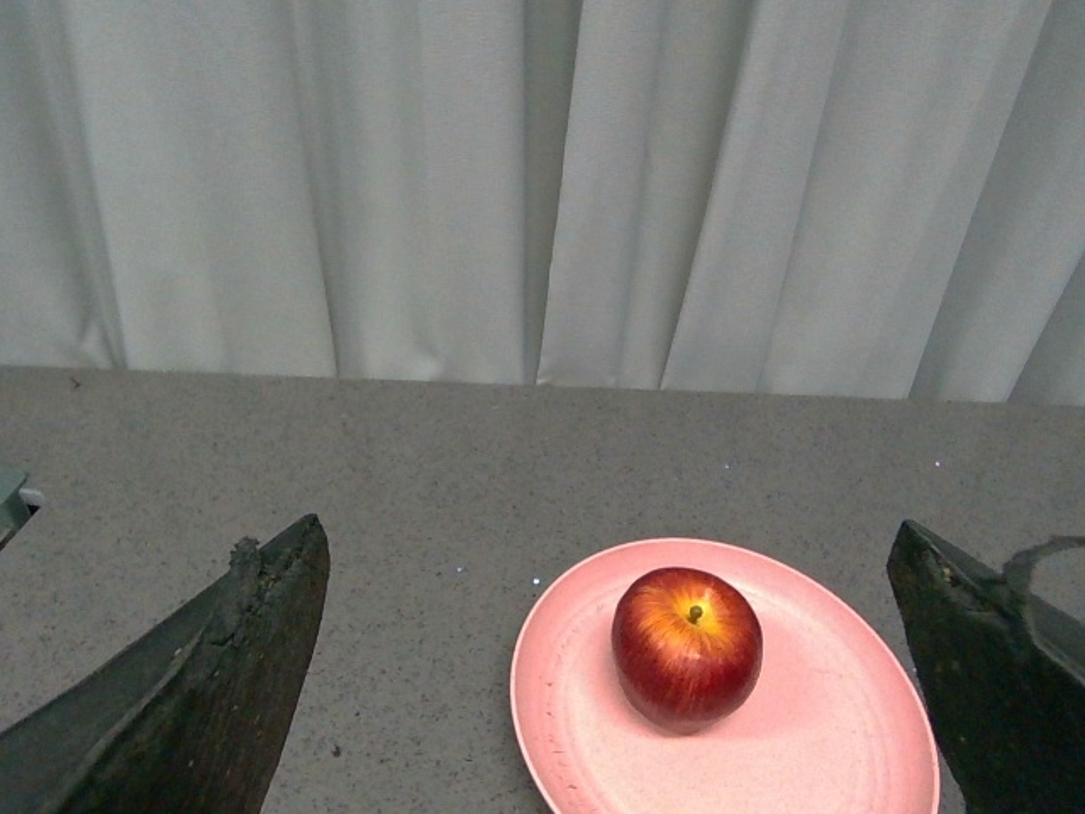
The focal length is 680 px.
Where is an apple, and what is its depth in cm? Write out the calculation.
Location: (687, 645)
Endpoints: (649, 571), (721, 715)
Size in the image = √((721 - 649)² + (715 - 571)²) = 161 px
Actual size ≈ 8.0 cm
Distance = focal length × actual size / size in the image = 680 × 8.0 / 161 = 33.8 cm
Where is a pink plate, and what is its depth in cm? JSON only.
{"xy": [568, 721], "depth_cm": 36.9}
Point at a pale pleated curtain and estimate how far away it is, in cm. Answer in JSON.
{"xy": [426, 170], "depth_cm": 57.0}
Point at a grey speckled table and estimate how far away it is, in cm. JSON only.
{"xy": [426, 467], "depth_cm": 56.5}
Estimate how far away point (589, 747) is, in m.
0.358
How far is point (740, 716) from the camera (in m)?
0.378
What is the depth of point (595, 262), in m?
0.608
